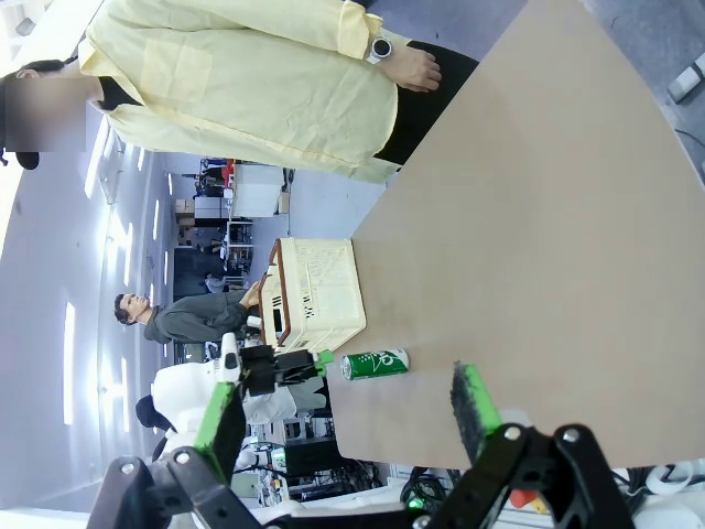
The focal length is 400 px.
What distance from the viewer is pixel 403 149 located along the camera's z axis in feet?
2.637

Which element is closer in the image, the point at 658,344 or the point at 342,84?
the point at 658,344

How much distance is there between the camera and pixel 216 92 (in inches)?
24.83

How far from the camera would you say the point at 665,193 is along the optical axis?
0.888 feet

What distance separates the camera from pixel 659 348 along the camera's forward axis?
278 millimetres

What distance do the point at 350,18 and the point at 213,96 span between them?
10.81 inches

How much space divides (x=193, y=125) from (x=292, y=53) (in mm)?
221

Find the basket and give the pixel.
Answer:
[320, 287]

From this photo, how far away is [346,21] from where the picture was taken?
0.544 m

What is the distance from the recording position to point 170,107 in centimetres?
63.9

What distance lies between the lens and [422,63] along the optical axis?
2.133ft

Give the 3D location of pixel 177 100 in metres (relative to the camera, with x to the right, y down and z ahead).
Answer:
(-0.301, -0.315, 0.630)

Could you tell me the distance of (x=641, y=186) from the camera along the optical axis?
29.8cm

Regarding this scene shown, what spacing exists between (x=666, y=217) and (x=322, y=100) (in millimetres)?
592

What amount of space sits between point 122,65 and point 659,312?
0.838 m

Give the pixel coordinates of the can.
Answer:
[375,363]

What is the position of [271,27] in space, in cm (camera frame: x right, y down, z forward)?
(-12.0, -40.3, 55.4)

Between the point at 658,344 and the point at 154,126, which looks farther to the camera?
the point at 154,126
